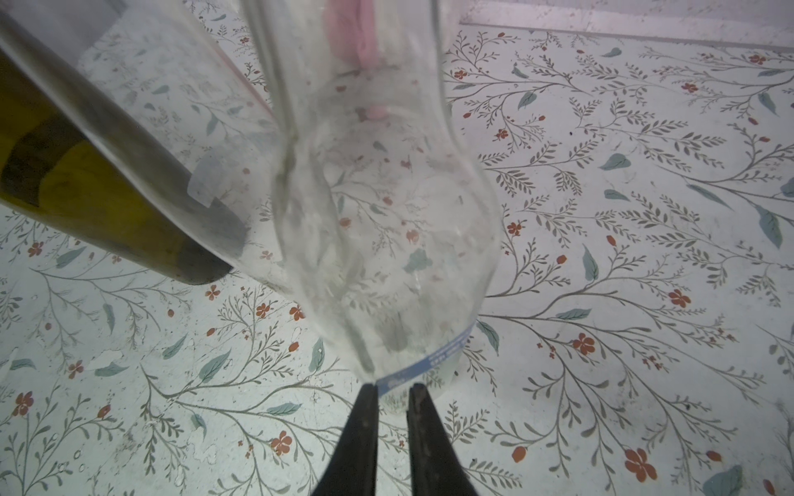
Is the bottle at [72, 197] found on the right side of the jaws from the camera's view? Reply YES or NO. NO.
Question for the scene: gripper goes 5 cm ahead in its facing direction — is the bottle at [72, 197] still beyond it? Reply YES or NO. YES.
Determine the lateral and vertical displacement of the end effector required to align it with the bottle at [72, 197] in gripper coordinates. Left by 20.6 cm and up by 3.3 cm.
